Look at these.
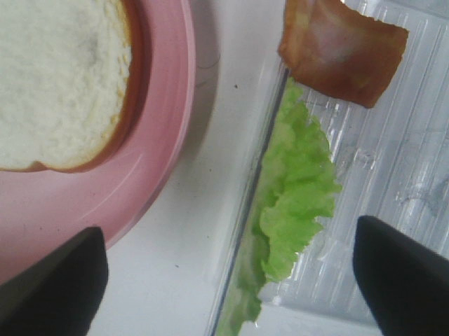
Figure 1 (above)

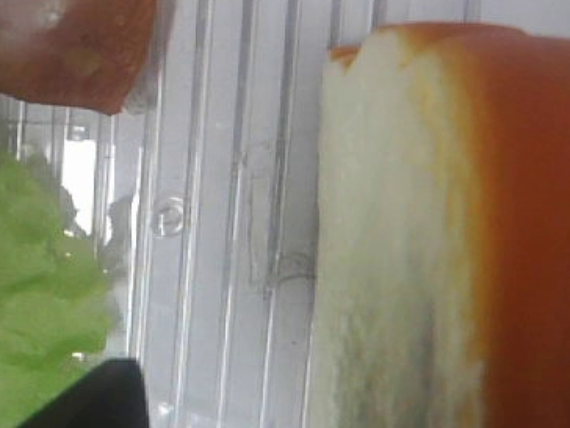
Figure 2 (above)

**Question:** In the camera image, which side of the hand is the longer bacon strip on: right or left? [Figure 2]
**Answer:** left

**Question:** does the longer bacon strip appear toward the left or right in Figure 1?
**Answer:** right

